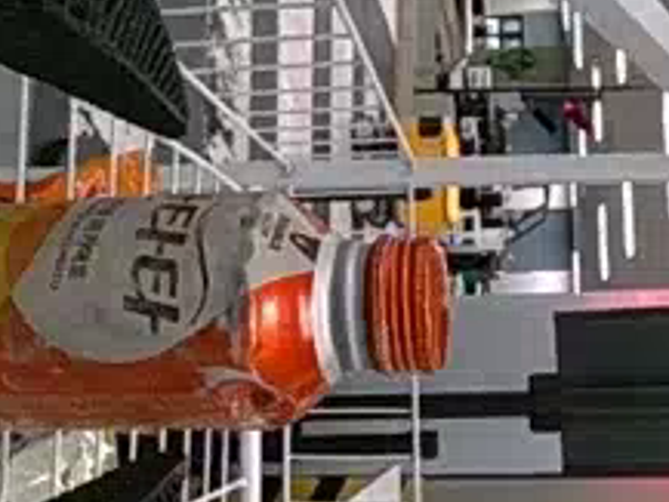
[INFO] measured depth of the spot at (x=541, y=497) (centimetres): 186
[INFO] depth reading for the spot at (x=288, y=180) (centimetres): 42
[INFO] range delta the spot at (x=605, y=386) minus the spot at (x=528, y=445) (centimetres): -68
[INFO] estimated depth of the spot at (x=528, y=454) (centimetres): 188
